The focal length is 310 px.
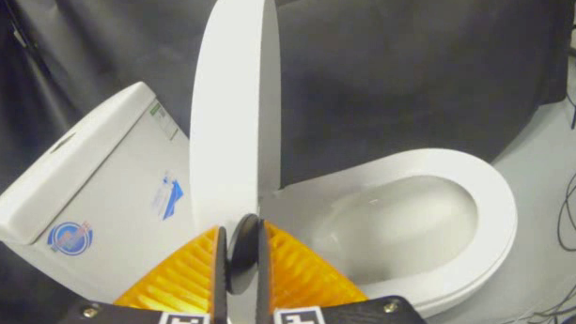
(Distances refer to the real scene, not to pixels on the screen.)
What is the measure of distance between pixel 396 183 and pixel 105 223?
427 millimetres

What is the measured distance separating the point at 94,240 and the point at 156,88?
0.578 m

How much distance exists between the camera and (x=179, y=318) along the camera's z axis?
0.231 feet

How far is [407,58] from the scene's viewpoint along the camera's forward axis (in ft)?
2.127

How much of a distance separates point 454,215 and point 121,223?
1.562ft

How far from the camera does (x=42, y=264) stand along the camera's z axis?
0.798 feet

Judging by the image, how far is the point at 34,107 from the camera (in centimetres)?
50.1

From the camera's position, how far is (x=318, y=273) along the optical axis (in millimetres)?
106

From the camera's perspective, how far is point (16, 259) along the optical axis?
0.430 meters

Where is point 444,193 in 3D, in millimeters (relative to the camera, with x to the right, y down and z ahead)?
(256, 68, 457)

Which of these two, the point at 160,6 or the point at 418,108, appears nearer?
the point at 160,6

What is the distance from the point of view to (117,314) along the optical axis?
66 millimetres

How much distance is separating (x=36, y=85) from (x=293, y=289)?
73.6 cm

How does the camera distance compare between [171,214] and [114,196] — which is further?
[171,214]

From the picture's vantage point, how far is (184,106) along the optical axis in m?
0.771

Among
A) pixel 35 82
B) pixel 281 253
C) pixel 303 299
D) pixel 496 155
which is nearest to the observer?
pixel 303 299

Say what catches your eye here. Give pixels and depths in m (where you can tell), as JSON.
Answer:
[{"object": "white tank", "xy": [92, 185], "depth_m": 0.294}, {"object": "toilet lid", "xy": [236, 106]}, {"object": "pale floor", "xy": [548, 140]}, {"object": "seat", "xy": [481, 204], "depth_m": 0.381}, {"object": "bowl", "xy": [393, 228]}]

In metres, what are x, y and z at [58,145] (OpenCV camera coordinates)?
(-0.311, -0.014, 0.338)
